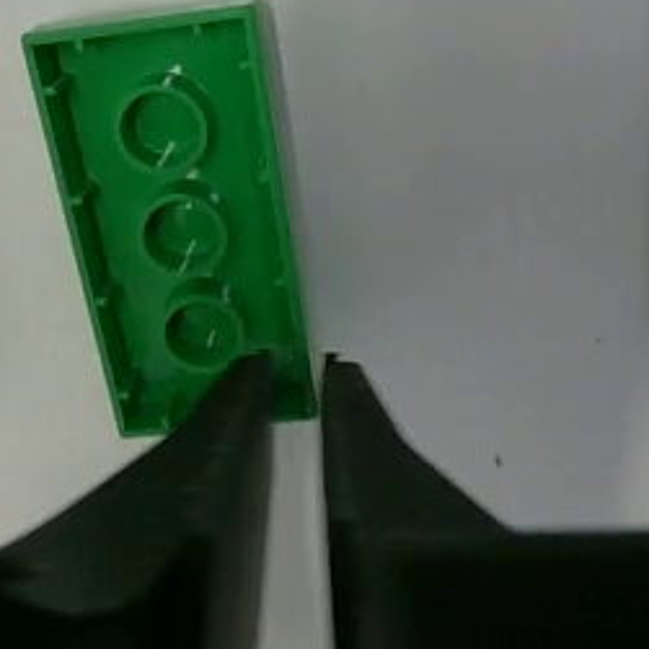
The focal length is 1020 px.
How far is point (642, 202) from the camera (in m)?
0.15
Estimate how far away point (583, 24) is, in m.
0.14
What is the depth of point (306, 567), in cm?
18.3
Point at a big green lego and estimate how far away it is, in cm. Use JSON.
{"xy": [156, 112], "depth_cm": 14.4}
